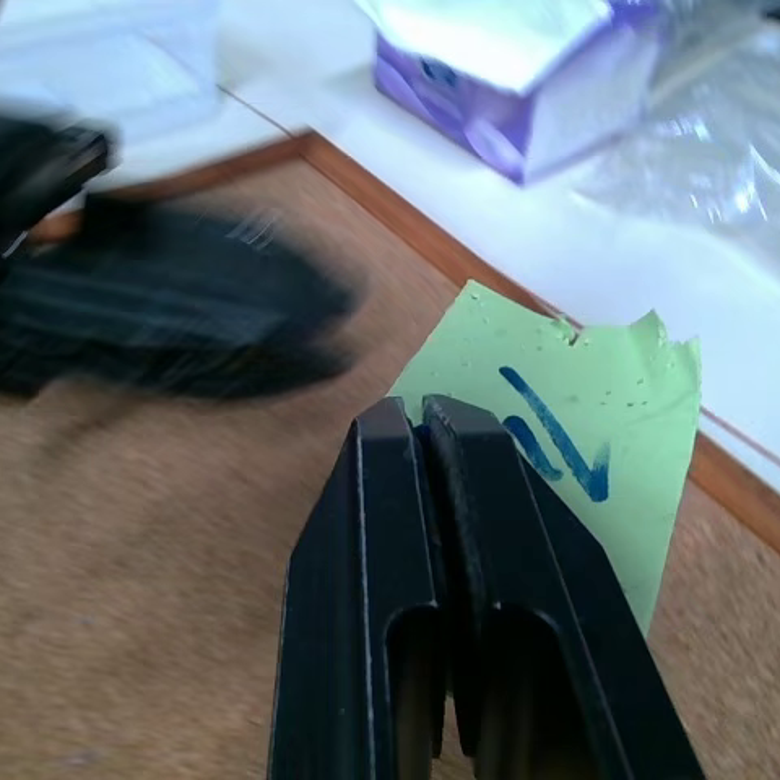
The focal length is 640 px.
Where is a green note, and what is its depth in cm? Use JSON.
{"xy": [598, 405], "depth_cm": 11.6}
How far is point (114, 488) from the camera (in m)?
0.194
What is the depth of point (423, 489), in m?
0.070
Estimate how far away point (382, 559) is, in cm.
6.2
